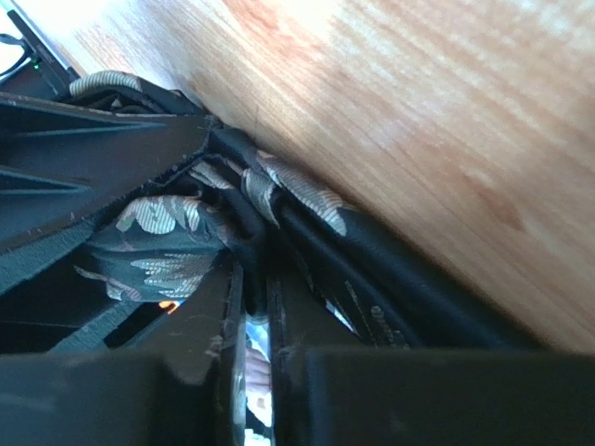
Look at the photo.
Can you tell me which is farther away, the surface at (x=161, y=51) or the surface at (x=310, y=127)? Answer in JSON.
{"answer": "surface at (x=161, y=51)"}

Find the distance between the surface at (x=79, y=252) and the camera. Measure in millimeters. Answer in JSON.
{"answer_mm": 147}

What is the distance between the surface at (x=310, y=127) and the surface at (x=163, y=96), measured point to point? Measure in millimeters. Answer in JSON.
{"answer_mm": 81}

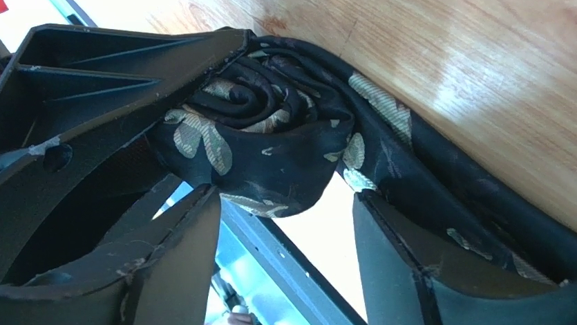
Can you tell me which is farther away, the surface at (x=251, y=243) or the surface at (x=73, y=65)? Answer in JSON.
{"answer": "surface at (x=251, y=243)"}

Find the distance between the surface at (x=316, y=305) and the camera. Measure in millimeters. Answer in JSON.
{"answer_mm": 381}

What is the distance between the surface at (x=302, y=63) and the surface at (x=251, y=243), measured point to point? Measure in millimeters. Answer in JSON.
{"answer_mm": 317}

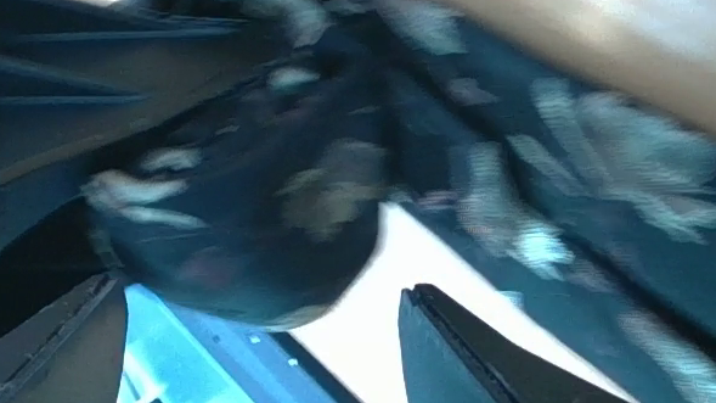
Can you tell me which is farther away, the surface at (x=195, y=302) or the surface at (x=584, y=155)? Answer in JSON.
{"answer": "surface at (x=195, y=302)"}

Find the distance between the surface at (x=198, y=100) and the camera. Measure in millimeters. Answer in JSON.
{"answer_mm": 160}

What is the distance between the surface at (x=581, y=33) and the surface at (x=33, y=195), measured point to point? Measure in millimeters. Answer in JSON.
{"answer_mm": 106}

